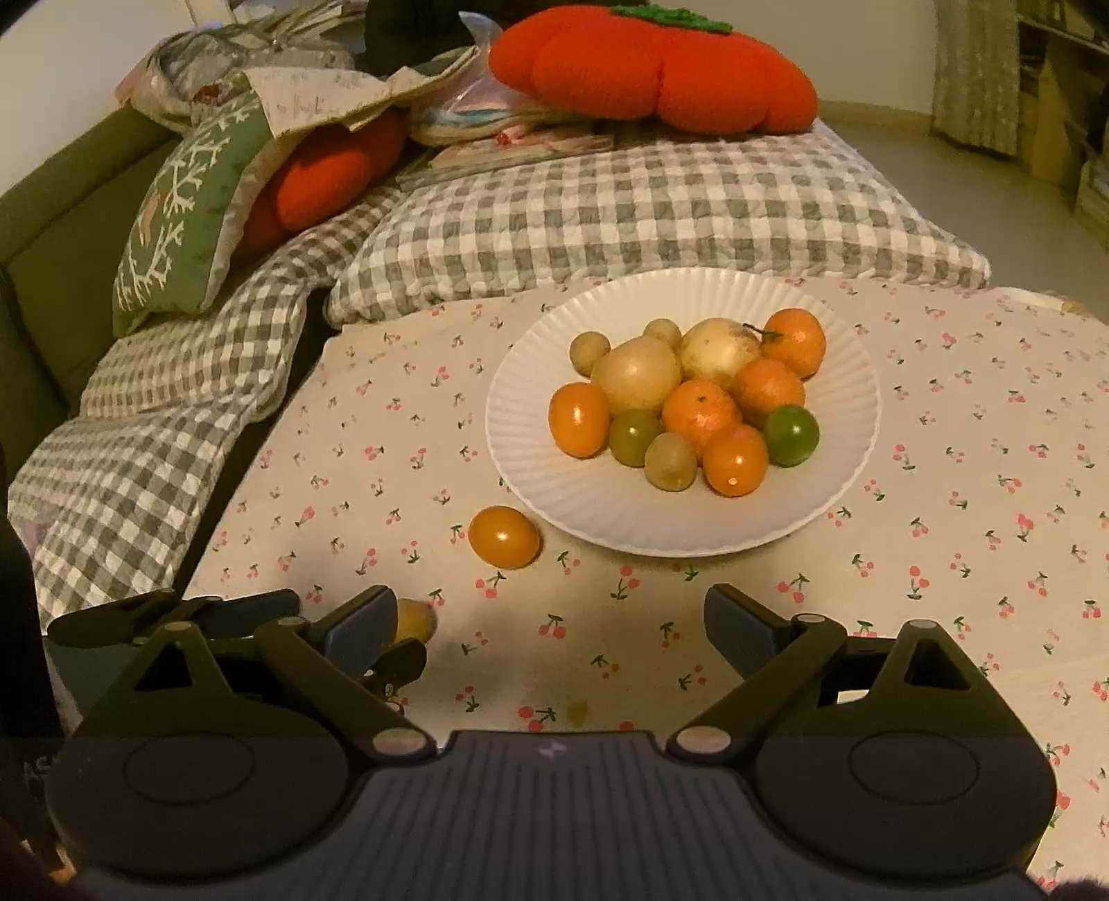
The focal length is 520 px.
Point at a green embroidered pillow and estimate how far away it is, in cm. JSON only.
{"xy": [186, 229], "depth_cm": 39.6}
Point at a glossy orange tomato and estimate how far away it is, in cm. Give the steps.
Position in the image: (575, 414)
Edge pixels: (579, 382), (579, 457)
Apparent size = 457 - 382 = 75 px
Real size ≈ 3.8 cm
Depth = focal length × real size / apparent size = 520 × 3.8 / 75 = 26.3 cm
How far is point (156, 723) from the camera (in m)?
0.048
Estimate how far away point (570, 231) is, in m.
0.384
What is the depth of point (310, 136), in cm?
48.0
